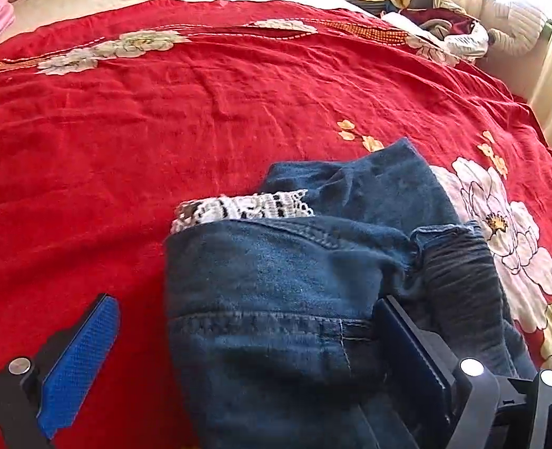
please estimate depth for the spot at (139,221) approx. 17.4 centimetres
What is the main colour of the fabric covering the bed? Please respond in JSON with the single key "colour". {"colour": "red"}
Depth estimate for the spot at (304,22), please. approx. 47.3 centimetres
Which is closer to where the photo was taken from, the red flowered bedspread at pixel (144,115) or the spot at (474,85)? the red flowered bedspread at pixel (144,115)
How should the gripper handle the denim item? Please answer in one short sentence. Grasp a thick fold of the denim firmly and lift it slowly, taking care not to catch the cloth beneath.
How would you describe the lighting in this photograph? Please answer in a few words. Bright, apparently natural daylight.
